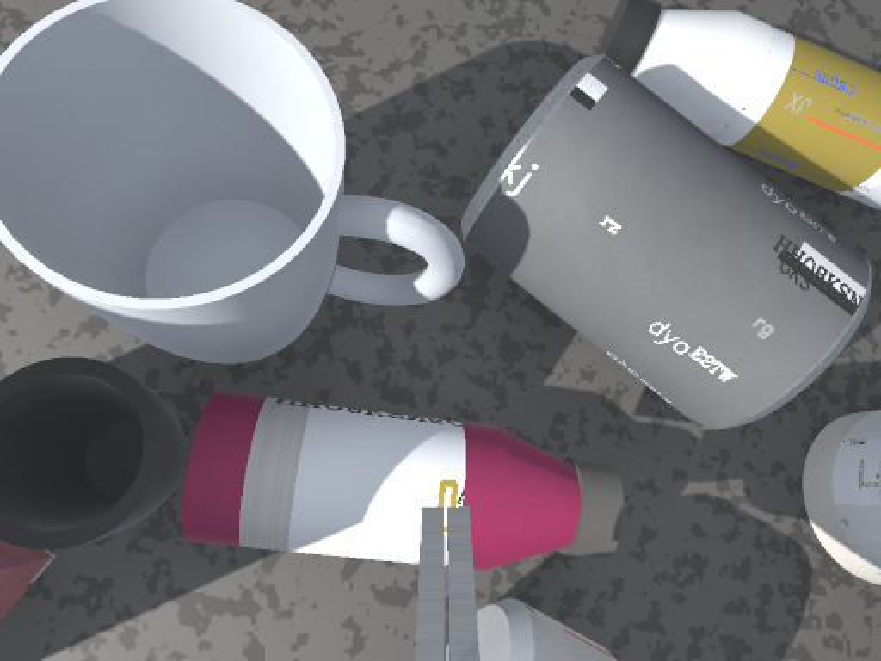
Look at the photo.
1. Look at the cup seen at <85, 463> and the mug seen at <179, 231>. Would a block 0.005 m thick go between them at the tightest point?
Yes.
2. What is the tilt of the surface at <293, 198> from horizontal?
82 degrees.
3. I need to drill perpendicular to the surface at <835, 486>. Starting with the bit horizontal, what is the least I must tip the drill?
1 degree.
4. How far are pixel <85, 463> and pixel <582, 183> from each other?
0.174 m.
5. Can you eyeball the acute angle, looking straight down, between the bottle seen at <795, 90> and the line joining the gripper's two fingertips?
20 degrees.
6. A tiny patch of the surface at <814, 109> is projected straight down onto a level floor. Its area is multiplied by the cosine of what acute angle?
39 degrees.
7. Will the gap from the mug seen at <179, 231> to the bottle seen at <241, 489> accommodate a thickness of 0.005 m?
Yes.
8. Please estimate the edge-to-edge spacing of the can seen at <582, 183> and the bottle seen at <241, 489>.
0.029 m.
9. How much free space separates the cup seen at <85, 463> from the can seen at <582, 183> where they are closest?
0.103 m.
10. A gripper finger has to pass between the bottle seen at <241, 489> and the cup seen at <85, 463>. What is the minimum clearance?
0.004 m.
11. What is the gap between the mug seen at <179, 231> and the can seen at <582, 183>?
0.018 m.
